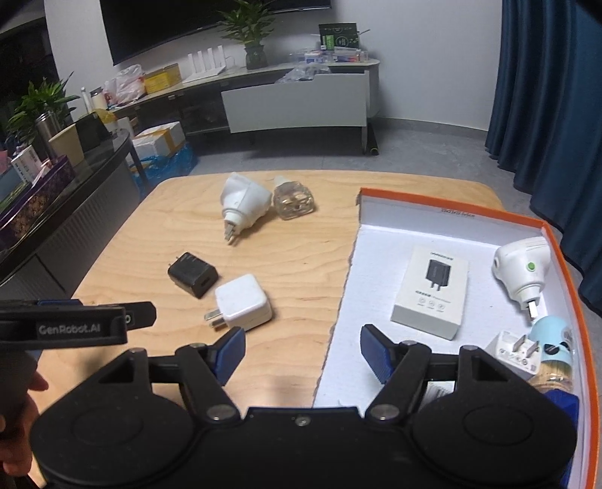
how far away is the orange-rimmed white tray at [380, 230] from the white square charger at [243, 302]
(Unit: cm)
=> 17.2
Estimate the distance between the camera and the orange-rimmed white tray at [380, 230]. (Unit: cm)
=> 30.7
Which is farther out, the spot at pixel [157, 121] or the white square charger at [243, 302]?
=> spot at pixel [157, 121]
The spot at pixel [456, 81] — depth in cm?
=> 112.2
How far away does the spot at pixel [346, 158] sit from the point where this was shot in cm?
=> 122.4
